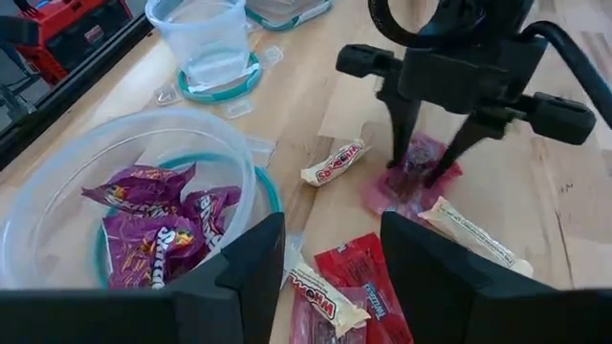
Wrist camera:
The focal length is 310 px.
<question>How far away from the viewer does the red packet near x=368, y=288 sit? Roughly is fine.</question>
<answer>Roughly 24 cm.</answer>
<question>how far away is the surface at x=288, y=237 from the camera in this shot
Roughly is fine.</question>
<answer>It's about 26 cm away.</answer>
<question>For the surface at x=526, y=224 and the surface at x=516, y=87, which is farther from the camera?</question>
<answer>That would be the surface at x=526, y=224.</answer>
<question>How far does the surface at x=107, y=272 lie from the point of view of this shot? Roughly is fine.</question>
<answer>I'd estimate 25 cm.</answer>
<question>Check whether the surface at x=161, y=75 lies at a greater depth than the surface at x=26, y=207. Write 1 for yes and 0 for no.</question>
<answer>1</answer>
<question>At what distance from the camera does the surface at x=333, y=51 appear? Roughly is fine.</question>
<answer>It's about 43 cm away.</answer>
